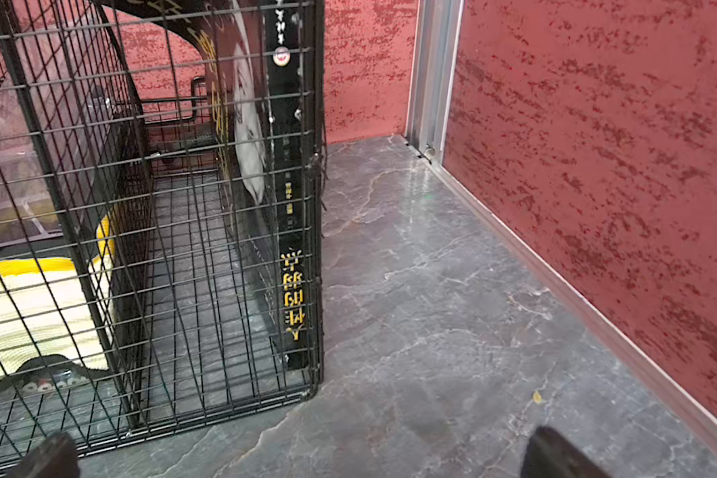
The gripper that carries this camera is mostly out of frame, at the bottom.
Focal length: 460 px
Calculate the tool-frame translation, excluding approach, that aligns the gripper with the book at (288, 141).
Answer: right by 0.000 m, up by 0.024 m
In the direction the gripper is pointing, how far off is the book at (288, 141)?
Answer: around 0.113 m
